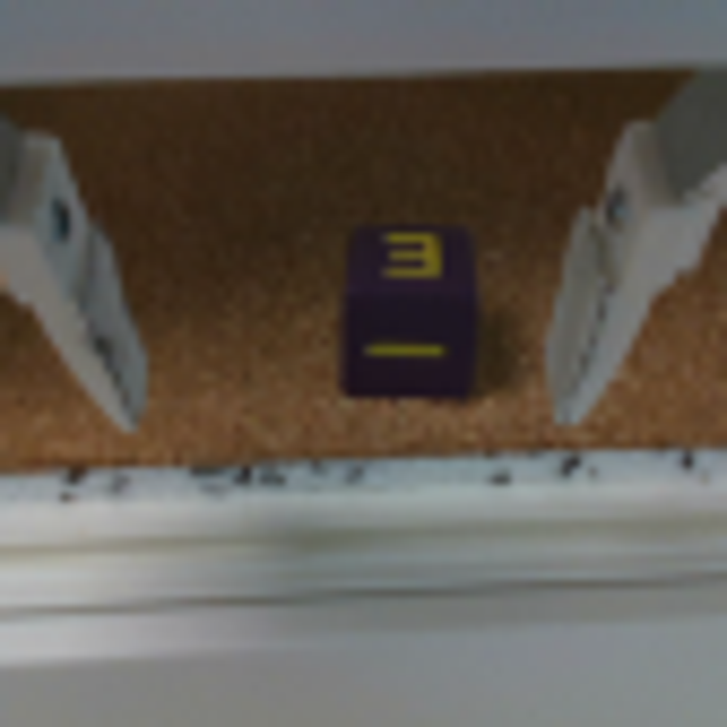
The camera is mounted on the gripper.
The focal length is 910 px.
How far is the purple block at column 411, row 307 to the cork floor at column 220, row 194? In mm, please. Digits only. 140
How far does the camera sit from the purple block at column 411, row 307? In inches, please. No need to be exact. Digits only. 9
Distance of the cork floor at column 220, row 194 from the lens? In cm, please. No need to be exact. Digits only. 34
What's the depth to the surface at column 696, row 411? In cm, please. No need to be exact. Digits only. 24
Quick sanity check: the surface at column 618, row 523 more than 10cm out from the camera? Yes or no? yes
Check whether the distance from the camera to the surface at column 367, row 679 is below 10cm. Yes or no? no
